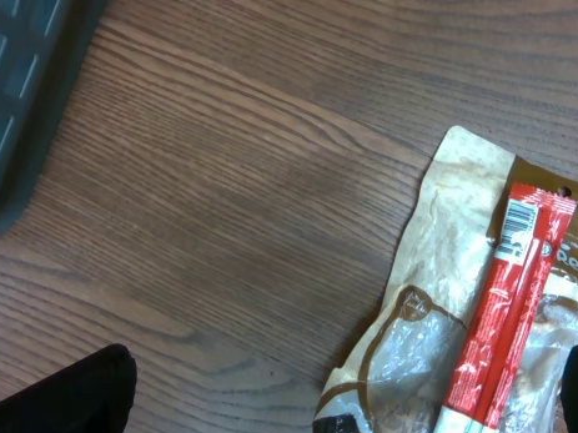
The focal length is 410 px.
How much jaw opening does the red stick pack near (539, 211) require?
About 2.8 cm.
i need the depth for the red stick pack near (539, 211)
About 21.4 cm.
